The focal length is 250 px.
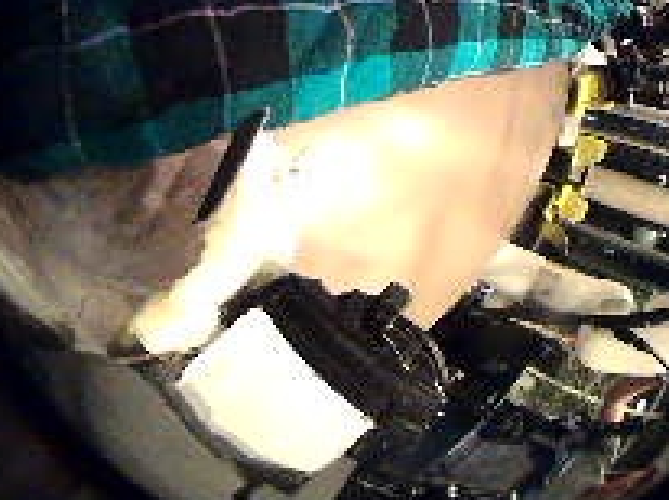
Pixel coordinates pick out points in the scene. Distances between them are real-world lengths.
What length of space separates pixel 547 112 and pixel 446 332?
1.438 ft

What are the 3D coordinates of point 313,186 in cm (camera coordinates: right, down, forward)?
(-1.0, -2.7, 11.0)

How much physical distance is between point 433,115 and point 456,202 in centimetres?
8.9

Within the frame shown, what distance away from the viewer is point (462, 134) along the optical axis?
143mm

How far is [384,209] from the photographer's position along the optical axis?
5.64 inches

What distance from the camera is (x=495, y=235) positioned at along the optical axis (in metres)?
0.29

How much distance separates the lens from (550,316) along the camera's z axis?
13.78 inches

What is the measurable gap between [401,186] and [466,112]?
0.07m

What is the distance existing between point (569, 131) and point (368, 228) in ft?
13.01

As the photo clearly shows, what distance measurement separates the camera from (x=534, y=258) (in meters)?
0.38

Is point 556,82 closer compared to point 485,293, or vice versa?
point 556,82

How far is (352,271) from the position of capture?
0.526ft

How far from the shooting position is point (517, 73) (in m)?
0.14

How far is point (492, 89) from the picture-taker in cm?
13.3

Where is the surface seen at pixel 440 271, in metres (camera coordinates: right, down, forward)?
(0.098, 0.026, 0.236)

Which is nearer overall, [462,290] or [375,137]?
[375,137]

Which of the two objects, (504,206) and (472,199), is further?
(504,206)

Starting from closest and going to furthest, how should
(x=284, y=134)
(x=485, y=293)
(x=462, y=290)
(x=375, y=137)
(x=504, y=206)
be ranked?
(x=284, y=134)
(x=375, y=137)
(x=504, y=206)
(x=462, y=290)
(x=485, y=293)

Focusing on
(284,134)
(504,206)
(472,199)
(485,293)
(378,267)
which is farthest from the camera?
(485,293)

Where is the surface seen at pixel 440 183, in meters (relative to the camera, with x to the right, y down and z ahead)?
(0.073, -0.042, 0.158)

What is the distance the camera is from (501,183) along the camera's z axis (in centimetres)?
22.2

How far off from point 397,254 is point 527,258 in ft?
1.17

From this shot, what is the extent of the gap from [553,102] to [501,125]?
0.639 ft
